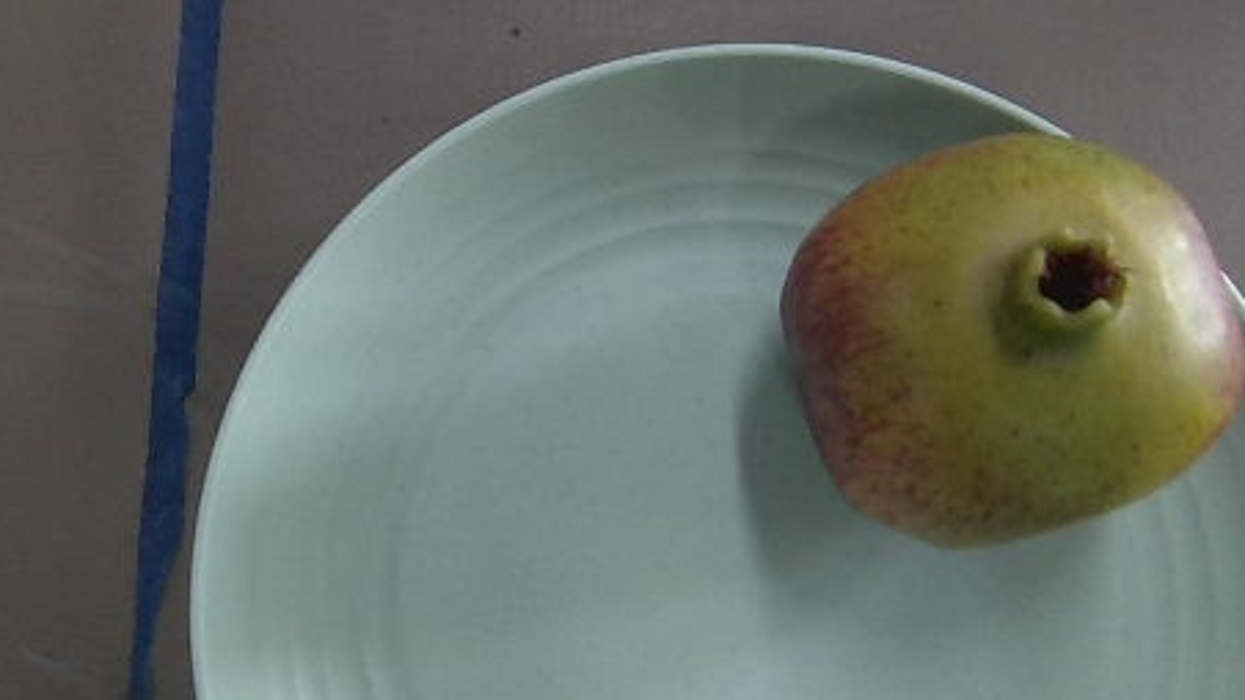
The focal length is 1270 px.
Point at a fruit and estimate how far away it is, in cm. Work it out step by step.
Pixel: (1012, 326)
Edge pixels: (958, 144), (1067, 523)
Size in the image = √((1067 - 958)² + (523 - 144)²) = 394 px
Real size ≈ 7.0 cm
Depth = focal length × real size / size in the image = 1270 × 7.0 / 394 = 22.6 cm
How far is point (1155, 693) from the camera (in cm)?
26.2
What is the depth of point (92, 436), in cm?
29.7
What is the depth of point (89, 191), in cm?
30.7
